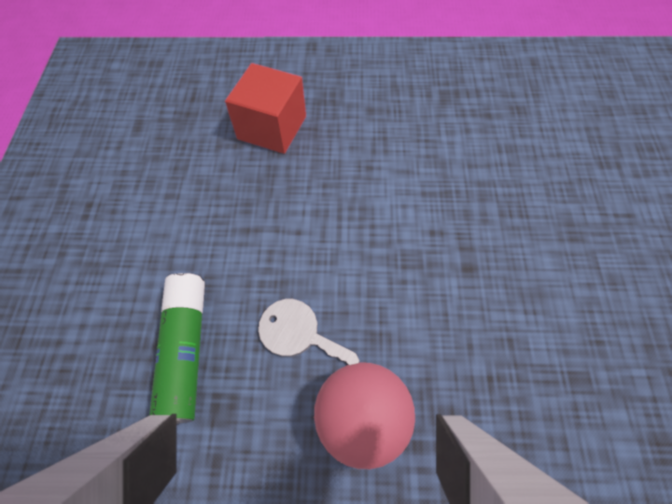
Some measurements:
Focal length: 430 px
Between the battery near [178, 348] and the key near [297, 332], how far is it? 2 inches
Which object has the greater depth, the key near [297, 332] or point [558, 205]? Point [558, 205]
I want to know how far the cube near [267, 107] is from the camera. 9 inches
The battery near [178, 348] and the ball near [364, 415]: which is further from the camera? The battery
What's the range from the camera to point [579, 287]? 9 inches
